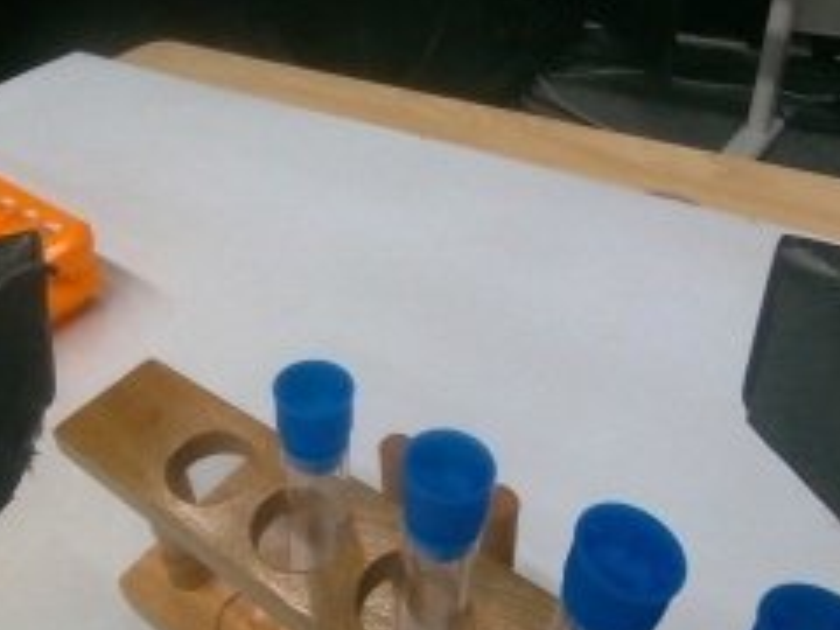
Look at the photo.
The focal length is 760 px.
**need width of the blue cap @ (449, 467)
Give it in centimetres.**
1.4 centimetres

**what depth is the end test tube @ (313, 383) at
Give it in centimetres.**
15.4 centimetres

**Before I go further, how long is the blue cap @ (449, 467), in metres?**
0.021 metres

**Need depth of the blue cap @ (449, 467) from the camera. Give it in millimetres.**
136 millimetres

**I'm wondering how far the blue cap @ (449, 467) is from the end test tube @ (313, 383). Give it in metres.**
0.033 metres

